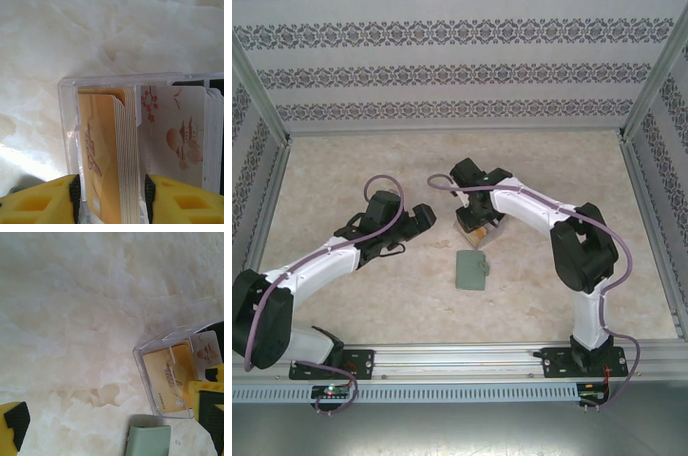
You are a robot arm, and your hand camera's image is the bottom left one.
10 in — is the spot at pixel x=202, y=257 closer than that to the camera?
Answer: no
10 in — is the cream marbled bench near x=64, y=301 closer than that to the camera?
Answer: yes
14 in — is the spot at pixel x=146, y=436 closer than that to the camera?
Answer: yes
